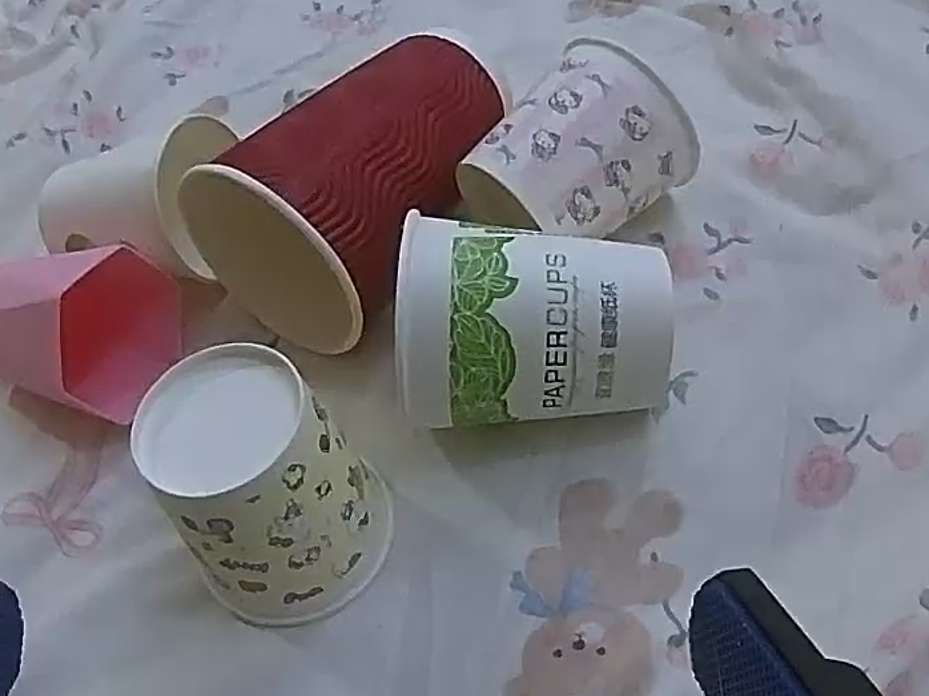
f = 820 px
If a robot that mixes up left and right were told to grab the one on the left in this view, which of the pink-print cup at pixel (598, 143) or the red ribbed cup at pixel (361, 155) would it grab?
=> the pink-print cup
Suppose a detector swapped the horizontal pixel positions of the pink-print cup at pixel (598, 143) and the white cup at pixel (280, 515), with x growing rightward. Would the x-value it gives the white cup at pixel (280, 515) be too large or too small?
=> too large
Suppose the image is cut down the middle and the two halves trade places. Would the white cup at pixel (280, 515) then sit in the right-hand half?
=> yes
